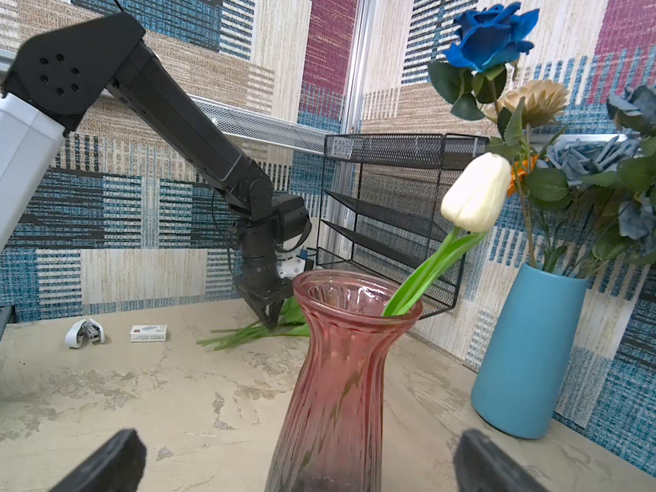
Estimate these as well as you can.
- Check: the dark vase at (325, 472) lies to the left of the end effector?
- No.
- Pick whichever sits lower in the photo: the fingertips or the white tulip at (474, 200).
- The fingertips.
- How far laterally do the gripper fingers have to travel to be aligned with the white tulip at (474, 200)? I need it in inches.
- Right by 4 inches.
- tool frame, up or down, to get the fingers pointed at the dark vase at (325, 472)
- Down.
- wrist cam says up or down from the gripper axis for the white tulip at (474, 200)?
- Up.
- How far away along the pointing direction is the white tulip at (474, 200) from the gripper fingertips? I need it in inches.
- 5 inches.
